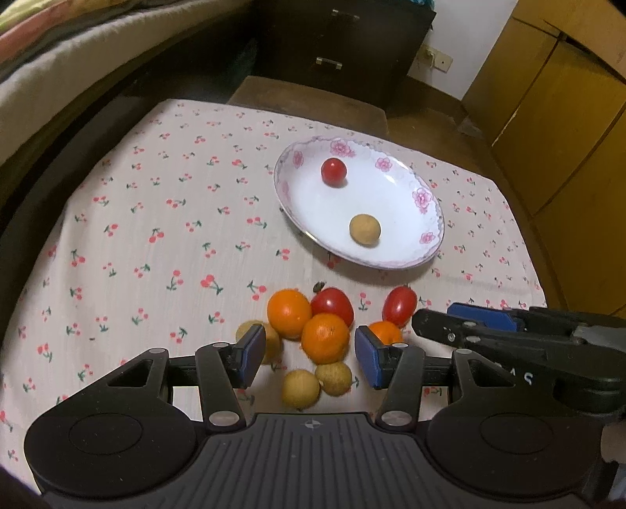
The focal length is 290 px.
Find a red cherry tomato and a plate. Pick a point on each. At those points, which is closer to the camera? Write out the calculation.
Red cherry tomato: pixel (333, 168), depth ≈ 30.2 cm
Plate: pixel (381, 188), depth ≈ 33.8 cm
Depths: 30.2 < 33.8
Closer to the camera: red cherry tomato
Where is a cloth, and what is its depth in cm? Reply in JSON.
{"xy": [172, 246], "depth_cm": 23.2}
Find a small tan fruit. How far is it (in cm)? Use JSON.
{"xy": [335, 377], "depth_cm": 19.2}
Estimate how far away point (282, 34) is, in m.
0.78
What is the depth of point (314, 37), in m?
0.78
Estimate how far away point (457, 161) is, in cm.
104.4
